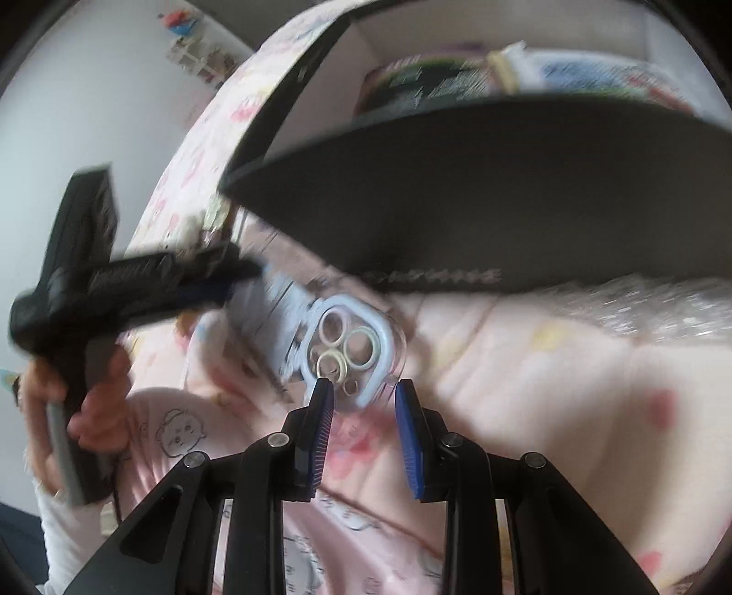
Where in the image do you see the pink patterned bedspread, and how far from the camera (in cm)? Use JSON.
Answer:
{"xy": [526, 389], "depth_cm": 10.0}

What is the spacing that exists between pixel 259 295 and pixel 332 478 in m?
0.127

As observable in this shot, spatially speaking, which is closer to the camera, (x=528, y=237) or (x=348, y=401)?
(x=528, y=237)

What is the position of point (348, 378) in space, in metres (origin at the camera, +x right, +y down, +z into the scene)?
(-0.007, 0.032, 0.136)

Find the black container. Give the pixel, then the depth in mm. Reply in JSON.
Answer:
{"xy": [481, 192], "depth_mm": 71}

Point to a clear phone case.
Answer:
(341,348)

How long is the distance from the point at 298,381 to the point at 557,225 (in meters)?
0.146

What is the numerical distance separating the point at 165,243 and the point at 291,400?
39.2 cm

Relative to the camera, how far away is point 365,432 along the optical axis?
0.429 ft

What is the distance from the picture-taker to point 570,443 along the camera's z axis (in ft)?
0.265

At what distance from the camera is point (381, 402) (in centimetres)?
13.0

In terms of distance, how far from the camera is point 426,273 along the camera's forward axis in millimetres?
128

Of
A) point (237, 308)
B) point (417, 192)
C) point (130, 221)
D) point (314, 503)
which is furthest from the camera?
point (130, 221)

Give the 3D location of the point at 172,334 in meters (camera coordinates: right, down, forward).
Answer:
(-0.229, 0.028, 0.286)

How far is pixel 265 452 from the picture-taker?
2.82 inches

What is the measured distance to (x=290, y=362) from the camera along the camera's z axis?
0.160 meters

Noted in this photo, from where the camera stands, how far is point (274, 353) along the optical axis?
0.171m

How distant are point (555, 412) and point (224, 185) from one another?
0.153m

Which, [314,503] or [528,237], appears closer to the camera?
[528,237]

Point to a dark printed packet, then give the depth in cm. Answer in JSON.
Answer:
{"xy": [426, 85], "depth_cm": 13.1}

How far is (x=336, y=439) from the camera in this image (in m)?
0.137
